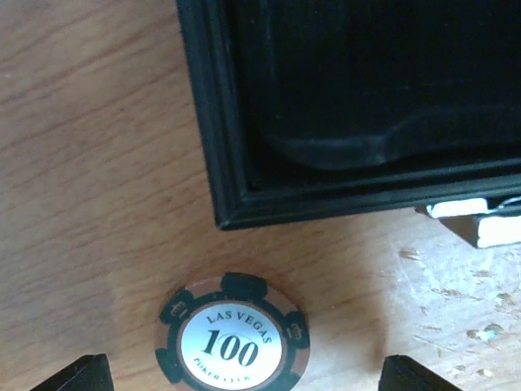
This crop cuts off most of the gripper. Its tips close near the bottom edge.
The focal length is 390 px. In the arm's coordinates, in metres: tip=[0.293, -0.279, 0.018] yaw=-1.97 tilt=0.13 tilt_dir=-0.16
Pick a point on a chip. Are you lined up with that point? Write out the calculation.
Chip: pixel (232, 337)
Where the gripper would land: (247, 363)
Offset right in the picture ≈ -0.003 m
Offset up in the picture ≈ 0.008 m
Picture right, in the arm's axes = (cos(yaw), sin(yaw)) = (cos(-1.97), sin(-1.97)) = (-0.389, -0.921)
Picture up, in the arm's axes = (-sin(yaw), cos(yaw)) = (0.921, -0.389)
Move = offset right * picture right + offset up * picture up = -0.003 * (-0.389, -0.921) + 0.008 * (0.921, -0.389) = (0.009, 0.000) m
Goal = tip + move = (0.293, -0.279) + (0.009, 0.000) = (0.302, -0.279) m
Distance to move = sqrt(0.009^2 + 0.000^2) = 0.009 m
Lined up (within 0.02 m)? 0.009 < 0.02, so yes
